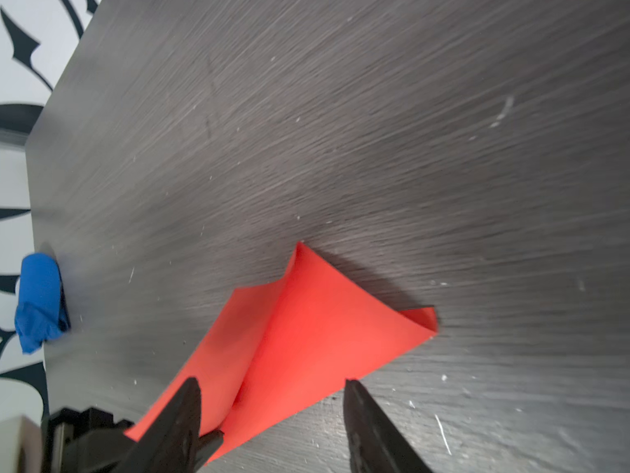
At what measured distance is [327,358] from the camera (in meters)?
0.16

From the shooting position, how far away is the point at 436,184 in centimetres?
13.9

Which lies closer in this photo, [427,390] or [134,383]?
[427,390]

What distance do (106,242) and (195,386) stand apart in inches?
13.00

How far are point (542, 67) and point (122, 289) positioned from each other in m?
0.38

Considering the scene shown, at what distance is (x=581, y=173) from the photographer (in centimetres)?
11.7

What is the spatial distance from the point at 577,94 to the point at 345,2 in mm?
115

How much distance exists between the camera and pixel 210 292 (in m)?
0.22

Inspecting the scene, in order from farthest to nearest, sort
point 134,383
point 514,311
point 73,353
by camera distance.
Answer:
point 73,353, point 134,383, point 514,311

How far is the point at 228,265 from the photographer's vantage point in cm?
20.9

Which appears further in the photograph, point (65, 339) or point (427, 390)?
point (65, 339)

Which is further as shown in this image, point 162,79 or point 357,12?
point 162,79

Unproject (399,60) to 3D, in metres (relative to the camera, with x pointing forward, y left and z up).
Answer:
(0.145, -0.040, 0.082)

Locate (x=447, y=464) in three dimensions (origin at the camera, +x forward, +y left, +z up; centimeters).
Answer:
(14.0, -6.0, -9.9)

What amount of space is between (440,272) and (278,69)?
15.0 centimetres

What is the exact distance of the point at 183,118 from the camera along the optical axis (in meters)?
0.23

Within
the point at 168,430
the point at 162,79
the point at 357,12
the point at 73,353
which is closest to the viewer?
the point at 168,430

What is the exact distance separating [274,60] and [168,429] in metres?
0.19

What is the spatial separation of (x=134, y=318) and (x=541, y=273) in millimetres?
342

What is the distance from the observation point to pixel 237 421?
0.19 meters

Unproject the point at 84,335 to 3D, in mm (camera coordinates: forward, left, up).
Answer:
(367, 346, -140)

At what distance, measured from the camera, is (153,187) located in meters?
0.26

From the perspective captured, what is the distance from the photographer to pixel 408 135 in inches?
5.67
